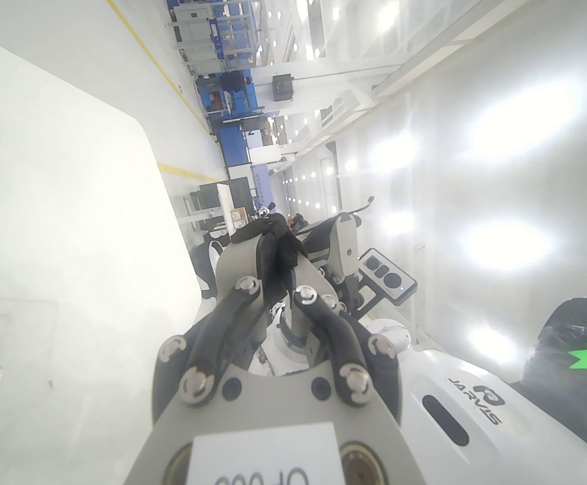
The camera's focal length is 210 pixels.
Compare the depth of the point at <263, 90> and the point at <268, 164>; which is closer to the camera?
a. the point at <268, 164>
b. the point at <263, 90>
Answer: b
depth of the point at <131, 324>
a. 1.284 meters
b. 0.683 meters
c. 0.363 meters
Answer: c
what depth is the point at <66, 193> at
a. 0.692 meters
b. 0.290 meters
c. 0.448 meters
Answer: b
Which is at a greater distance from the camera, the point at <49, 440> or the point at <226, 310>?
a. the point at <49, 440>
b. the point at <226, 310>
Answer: a
